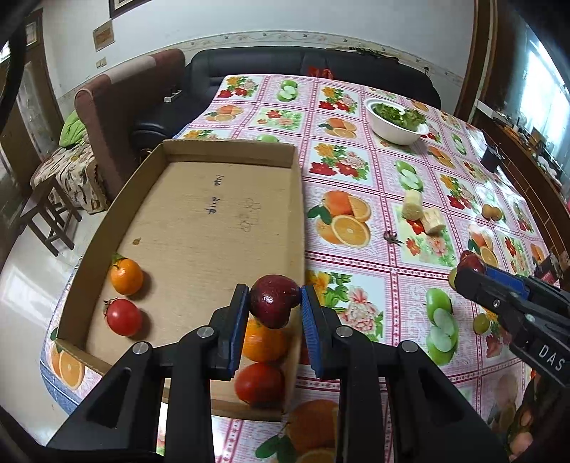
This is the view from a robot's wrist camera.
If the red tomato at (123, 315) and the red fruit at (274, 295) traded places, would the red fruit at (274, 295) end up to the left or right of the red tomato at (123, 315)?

Left

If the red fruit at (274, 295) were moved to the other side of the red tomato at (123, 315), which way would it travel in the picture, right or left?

Left

